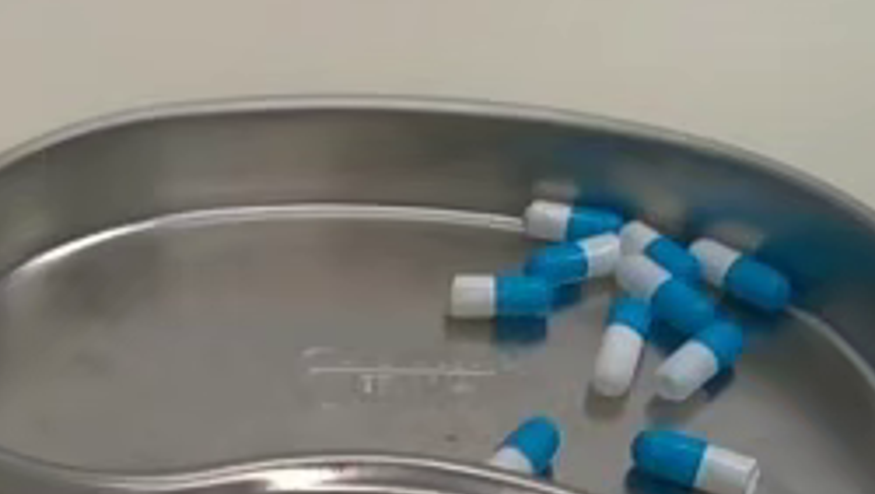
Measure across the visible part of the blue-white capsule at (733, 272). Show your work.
Real size ≈ 2.1 cm
Edge pixels: (689, 250), (789, 300)
Size in the image = √((789 - 689)² + (300 - 250)²) = 112 px
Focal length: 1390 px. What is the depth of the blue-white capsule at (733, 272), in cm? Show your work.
Distance from the camera = focal length × real size / size in the image = 1390 × 2.1 / 112 = 26.1 cm
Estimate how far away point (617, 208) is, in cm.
26.7
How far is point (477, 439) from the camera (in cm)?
23.0
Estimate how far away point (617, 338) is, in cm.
24.0
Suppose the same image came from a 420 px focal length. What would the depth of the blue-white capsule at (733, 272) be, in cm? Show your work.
Distance from the camera = focal length × real size / size in the image = 420 × 2.1 / 112 = 7.9 cm
